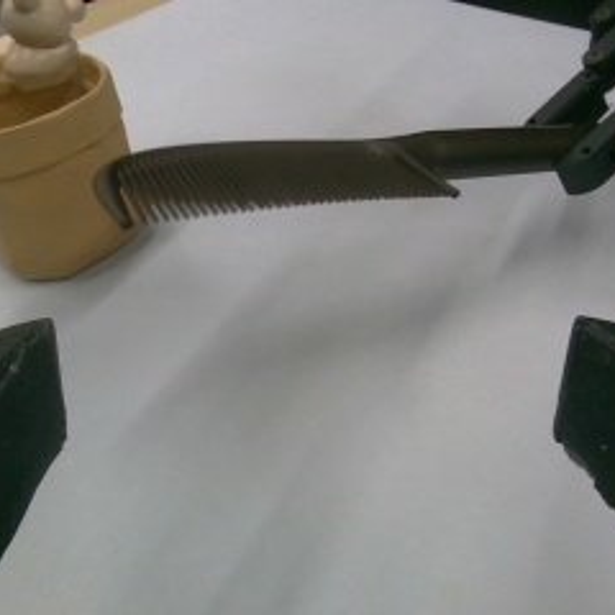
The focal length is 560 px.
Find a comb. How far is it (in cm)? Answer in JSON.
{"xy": [180, 183], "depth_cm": 17.5}
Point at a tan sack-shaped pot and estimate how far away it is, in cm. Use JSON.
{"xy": [21, 144], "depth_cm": 20.3}
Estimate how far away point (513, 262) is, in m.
0.268
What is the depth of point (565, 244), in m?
0.276
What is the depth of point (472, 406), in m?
0.213
